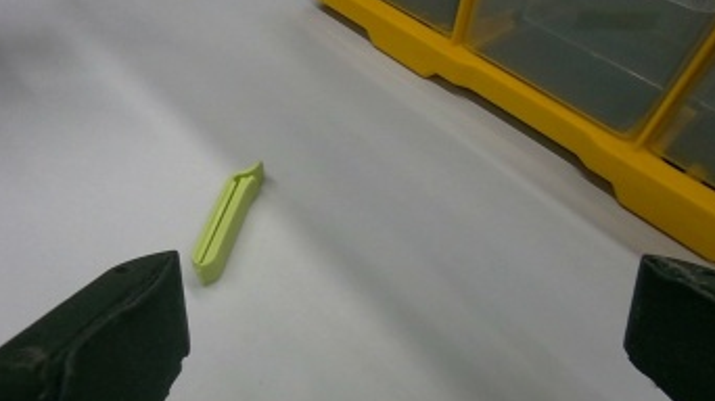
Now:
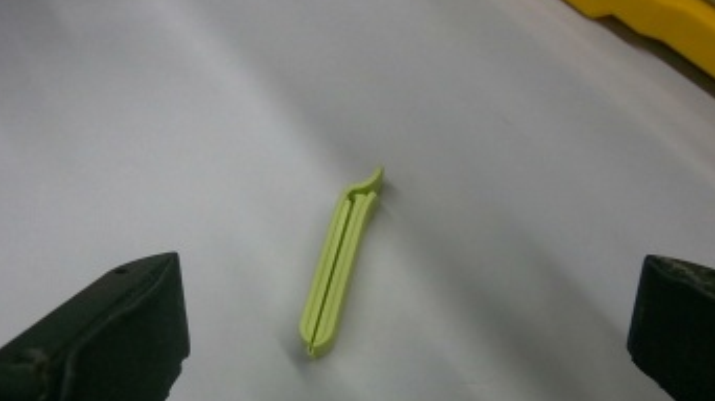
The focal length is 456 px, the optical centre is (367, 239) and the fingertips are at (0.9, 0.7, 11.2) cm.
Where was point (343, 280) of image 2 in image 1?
[226, 227]
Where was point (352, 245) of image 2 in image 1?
[234, 207]
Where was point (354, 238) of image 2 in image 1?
[236, 203]
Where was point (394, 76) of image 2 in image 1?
[276, 110]
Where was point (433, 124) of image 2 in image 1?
[304, 139]
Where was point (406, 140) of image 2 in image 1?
[283, 150]
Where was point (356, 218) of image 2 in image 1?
[239, 191]
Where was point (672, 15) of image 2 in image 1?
[467, 70]
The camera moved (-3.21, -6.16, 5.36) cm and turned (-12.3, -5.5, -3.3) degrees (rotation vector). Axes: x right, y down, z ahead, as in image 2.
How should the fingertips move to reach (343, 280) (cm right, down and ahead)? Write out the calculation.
In image 1: (226, 227)
Lens distortion: small
With the camera's turn undone = (226, 227) rotated by (12.3, 5.5, 3.3) degrees = (273, 121)
Shift in y = 121 - 280 = -159 px
Pixels from centre = 121 - 239 = -118 px
Depth = (focal length × move down - pixels from centre × move ahead) / shift = (456 × (-6.16) - (-118) × 5.36) / (-159) = (-2808.96 - (-632.48)) / (-159) = -2176.48 / (-159) = 13.7 cm
Right of the camera = (x - centre x) × depth / focal length = (343 - 367) × 13.7 / 456 = -0.7 cm
Down from the camera = (y - centre y) × depth / focal length = (280 - 239) × 13.7 / 456 = 1.2 cm
From the fingertips = (right, down, depth) - fingertips = (-0.7, 1.2, 13.7) - (0.9, 0.7, 11.2) = (-1.6, 0.5, 2.5) cm
Would closing now pinch that exact spot? no
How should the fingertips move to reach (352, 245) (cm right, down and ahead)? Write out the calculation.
In image 1: (234, 207)
Lens distortion: small
With the camera's turn undone = (234, 207) rotated by (12.3, 5.5, 3.3) degrees = (281, 101)
Shift in y = 101 - 245 = -144 px
Pixels from centre = 101 - 239 = -138 px
Depth = (focal length × move down - pixels from centre × move ahead) / shift = (456 × (-6.16) - (-138) × 5.36) / (-144) = (-2808.96 - (-739.68)) / (-144) = -2069.28 / (-144) = 14.4 cm
Right of the camera = (x - centre x) × depth / focal length = (352 - 367) × 14.4 / 456 = -0.5 cm
Down from the camera = (y - centre y) × depth / focal length = (245 - 239) × 14.4 / 456 = 0.2 cm
From the fingertips = (right, down, depth) - fingertips = (-0.5, 0.2, 14.4) - (0.9, 0.7, 11.2) = (-1.4, -0.5, 3.2) cm
Would closing now pinch that exact spot? no
